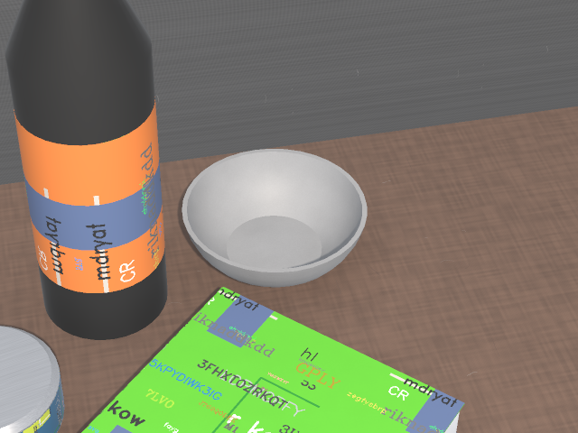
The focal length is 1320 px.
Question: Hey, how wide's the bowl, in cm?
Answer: 11.3 cm

